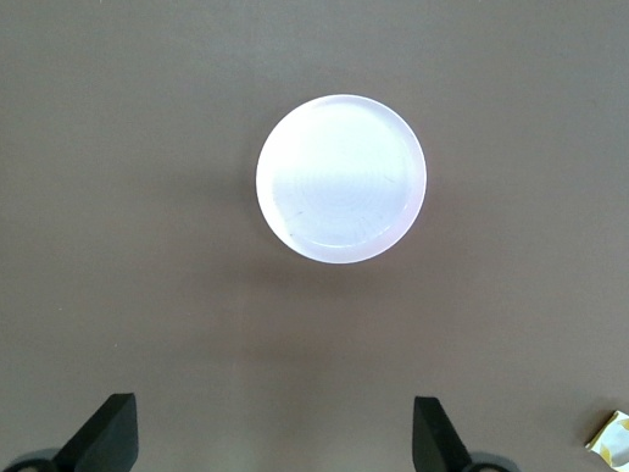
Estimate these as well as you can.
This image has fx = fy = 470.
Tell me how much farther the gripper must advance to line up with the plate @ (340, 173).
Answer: 36.7cm
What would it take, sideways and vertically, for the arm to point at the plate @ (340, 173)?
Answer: 4.8cm to the right, then 8.6cm up
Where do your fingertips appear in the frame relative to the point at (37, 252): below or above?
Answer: below
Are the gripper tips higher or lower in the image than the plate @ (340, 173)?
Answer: lower
